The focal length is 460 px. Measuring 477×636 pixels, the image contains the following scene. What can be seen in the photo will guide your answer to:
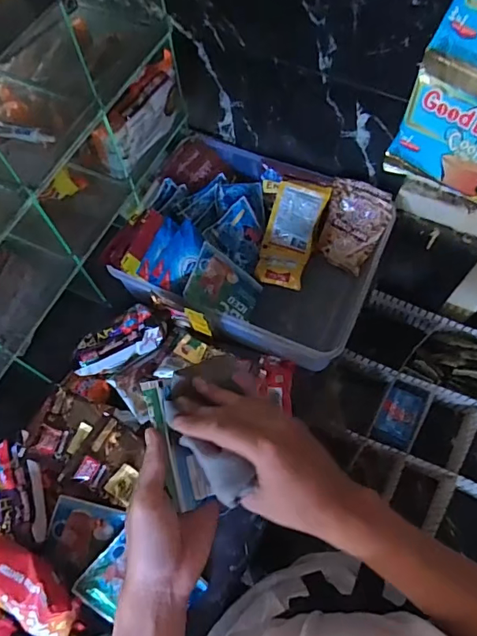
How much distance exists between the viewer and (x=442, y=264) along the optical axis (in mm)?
692

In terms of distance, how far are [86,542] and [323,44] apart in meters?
0.597

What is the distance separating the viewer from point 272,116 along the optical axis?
0.620m

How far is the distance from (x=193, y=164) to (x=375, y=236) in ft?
0.909

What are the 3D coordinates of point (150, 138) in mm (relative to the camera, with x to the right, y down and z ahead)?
(-111, -227, 581)

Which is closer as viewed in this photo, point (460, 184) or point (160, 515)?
point (460, 184)

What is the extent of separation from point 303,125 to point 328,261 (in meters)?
0.190

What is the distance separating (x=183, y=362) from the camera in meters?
0.549

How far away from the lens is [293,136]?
62.9 cm

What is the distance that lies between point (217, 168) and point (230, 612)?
1.850ft

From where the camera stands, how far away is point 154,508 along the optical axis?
1.220 feet

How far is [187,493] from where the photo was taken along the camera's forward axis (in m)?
0.410

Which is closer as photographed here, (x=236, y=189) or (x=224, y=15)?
(x=224, y=15)

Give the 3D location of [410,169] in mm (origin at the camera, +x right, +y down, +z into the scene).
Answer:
(125, -108, 335)

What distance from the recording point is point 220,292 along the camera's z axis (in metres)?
0.605

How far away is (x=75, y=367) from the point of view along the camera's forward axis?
0.533m

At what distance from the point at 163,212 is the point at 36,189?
0.216m

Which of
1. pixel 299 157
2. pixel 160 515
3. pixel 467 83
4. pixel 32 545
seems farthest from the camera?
pixel 299 157

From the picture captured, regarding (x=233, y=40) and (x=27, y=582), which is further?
(x=233, y=40)

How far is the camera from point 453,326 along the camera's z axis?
74.8cm

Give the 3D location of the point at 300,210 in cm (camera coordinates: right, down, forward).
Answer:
(8.5, -14.8, 63.6)

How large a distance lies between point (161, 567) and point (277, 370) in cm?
27.0

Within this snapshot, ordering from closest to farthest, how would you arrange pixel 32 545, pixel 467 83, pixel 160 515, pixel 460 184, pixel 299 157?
pixel 467 83, pixel 460 184, pixel 160 515, pixel 32 545, pixel 299 157
